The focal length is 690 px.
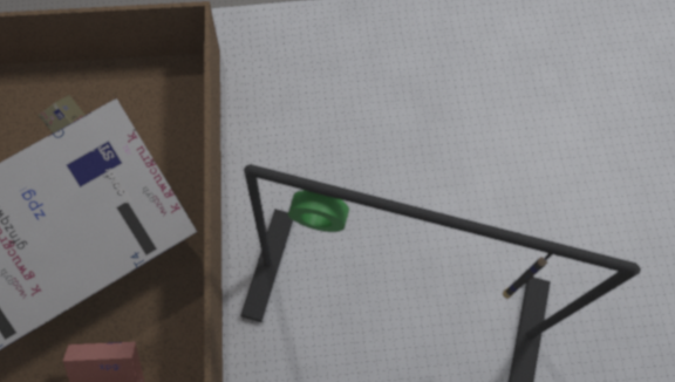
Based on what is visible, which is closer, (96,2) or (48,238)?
(48,238)

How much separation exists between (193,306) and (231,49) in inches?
16.21

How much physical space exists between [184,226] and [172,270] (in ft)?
0.365

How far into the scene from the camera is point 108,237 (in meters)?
0.830

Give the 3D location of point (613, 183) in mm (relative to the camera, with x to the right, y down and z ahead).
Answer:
(393, -10, 1017)

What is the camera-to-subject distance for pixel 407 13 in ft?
3.670

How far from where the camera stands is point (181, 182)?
0.990 metres

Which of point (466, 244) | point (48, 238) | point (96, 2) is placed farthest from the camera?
point (96, 2)

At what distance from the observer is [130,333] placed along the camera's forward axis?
0.903m

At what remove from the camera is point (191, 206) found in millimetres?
976

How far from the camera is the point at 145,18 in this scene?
3.222ft

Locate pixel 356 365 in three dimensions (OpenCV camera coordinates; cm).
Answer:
(2.5, 22.9, 90.3)

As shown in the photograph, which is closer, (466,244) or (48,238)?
(48,238)

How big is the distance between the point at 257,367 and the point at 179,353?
0.343ft

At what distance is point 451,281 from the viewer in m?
0.952

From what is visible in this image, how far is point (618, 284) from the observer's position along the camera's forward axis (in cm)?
65.7

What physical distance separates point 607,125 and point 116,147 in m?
0.704
